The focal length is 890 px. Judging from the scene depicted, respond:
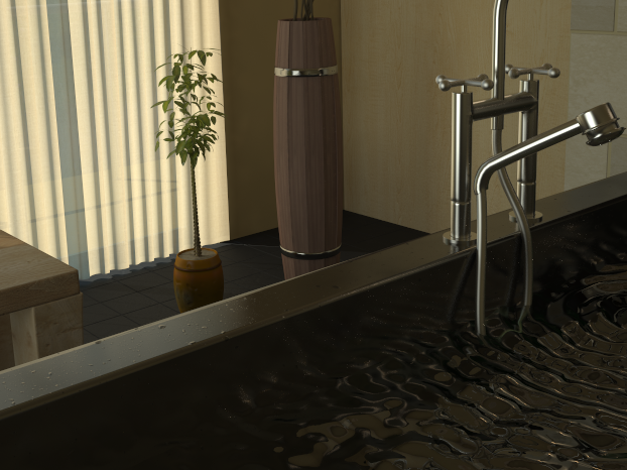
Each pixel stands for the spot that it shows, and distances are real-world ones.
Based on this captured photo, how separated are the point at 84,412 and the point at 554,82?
2.69 m

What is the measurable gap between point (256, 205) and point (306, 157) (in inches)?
37.3

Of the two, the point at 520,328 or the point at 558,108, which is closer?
the point at 520,328

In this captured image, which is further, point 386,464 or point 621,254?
point 621,254

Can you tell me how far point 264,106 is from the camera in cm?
384

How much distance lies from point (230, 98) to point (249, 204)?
483mm

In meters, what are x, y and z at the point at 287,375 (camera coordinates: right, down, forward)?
(-0.03, 0.17, 1.13)

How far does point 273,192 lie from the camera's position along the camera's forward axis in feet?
13.0

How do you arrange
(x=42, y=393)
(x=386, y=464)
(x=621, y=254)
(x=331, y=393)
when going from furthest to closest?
(x=621, y=254), (x=331, y=393), (x=386, y=464), (x=42, y=393)

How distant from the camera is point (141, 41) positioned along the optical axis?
3.31 metres

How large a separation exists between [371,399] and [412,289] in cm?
19

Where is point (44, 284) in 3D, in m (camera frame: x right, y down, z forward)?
(-0.69, 0.13, 2.28)

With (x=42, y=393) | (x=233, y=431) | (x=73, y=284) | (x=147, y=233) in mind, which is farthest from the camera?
(x=147, y=233)

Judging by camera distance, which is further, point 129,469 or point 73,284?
point 73,284

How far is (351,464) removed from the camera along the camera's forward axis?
1.00 m

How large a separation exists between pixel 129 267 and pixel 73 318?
1.21m

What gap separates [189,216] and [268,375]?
2598 mm

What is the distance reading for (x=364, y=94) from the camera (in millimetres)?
4014

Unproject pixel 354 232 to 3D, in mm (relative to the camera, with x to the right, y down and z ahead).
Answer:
(177, -13, 3939)

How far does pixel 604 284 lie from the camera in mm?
1486

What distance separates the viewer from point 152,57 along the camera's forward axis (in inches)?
133

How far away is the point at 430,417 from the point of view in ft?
3.59

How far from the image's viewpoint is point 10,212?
123 inches
